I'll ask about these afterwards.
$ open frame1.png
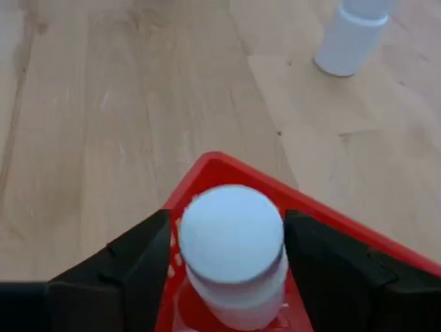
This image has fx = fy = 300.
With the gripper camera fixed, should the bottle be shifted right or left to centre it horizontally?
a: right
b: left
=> b
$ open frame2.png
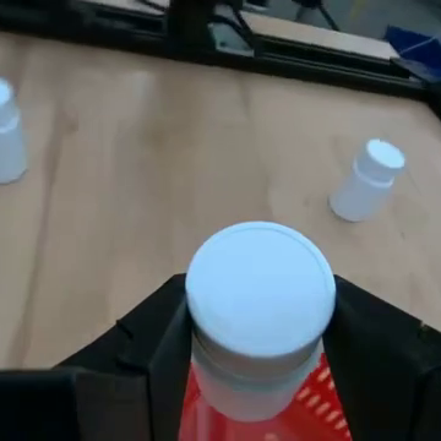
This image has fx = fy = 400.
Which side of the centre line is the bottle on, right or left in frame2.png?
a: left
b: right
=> b
